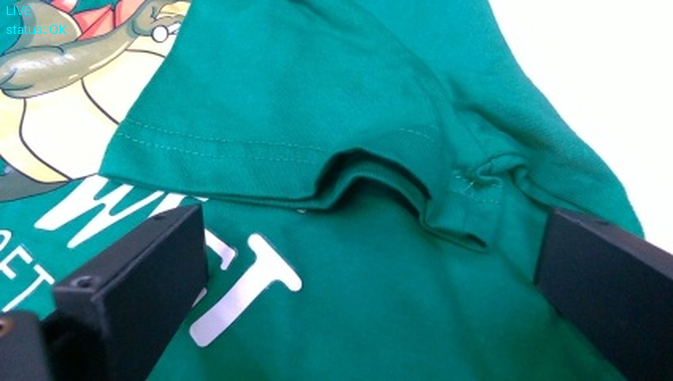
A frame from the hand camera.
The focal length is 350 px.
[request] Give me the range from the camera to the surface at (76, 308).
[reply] Around 5.5 centimetres.
